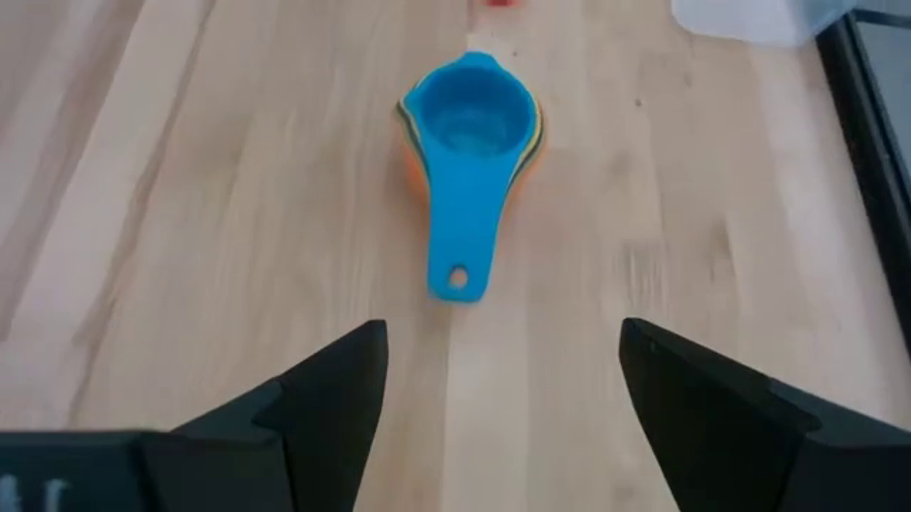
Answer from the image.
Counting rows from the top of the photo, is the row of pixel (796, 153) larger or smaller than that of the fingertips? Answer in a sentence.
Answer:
The row number is smaller for pixel (796, 153).
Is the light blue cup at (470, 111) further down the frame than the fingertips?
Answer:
No.
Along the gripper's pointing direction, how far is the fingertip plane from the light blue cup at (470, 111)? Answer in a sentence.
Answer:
The forward offset of the light blue cup at (470, 111) from the gripper's fingertips along the approach axis is 17.1 centimetres.
